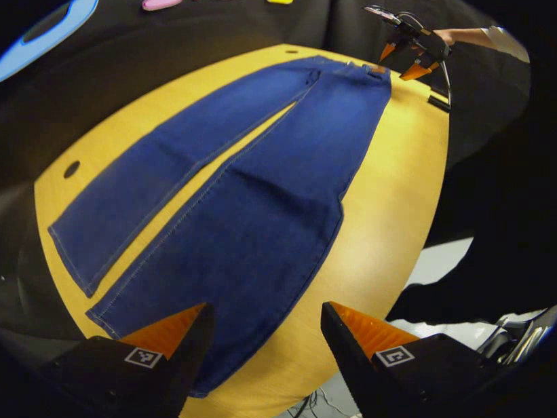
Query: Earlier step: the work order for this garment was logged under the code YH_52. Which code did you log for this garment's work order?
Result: YH_52
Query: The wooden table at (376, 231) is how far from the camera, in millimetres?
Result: 249 mm.
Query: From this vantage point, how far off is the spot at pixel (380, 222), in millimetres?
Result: 255 mm.
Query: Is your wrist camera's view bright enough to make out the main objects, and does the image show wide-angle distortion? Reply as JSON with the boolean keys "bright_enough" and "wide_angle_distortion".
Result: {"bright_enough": true, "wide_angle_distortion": true}
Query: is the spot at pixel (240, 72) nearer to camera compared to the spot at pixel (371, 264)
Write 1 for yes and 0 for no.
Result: 0
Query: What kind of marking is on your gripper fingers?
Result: Black-and-white square tags
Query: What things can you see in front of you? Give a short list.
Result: Jeans, table, gripper fingers, another gripper, dark cloth, cables
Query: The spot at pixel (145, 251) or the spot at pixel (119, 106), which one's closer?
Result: The spot at pixel (145, 251).
